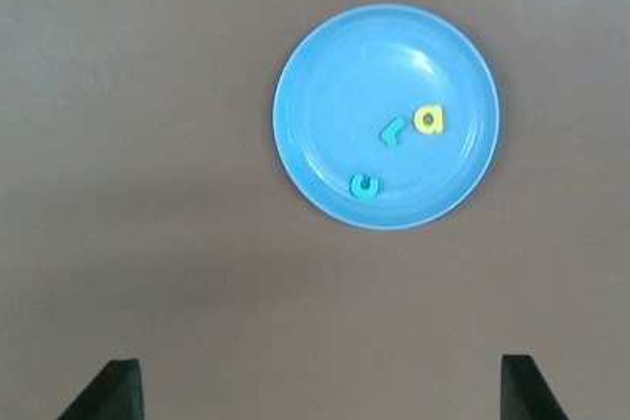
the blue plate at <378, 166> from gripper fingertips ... 39 centimeters
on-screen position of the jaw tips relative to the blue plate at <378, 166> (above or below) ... below
